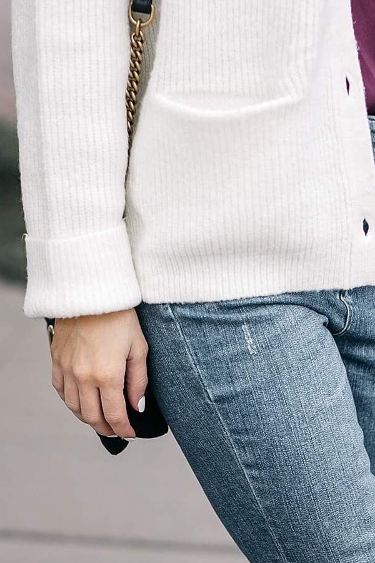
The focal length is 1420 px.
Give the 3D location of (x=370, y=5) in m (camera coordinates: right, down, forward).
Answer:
(0.22, -0.33, 1.72)

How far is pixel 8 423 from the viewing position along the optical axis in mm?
4421

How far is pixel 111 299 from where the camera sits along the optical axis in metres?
1.60

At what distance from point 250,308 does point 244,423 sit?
0.43 ft

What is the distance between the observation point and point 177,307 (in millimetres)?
1626

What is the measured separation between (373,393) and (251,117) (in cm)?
43

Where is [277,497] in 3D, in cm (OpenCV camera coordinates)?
(10, 25, 161)

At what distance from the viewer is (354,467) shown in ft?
5.35

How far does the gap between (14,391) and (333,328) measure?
311cm

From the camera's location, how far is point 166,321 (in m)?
1.64

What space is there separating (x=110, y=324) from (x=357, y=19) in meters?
0.47

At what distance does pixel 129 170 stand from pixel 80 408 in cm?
28

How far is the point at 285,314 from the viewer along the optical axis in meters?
1.62

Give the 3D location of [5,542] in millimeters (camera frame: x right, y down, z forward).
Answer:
(-462, 661, 3597)

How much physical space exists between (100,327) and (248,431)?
21 centimetres

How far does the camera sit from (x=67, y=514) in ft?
12.3

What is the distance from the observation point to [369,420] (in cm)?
183

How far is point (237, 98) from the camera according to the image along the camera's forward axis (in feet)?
5.22
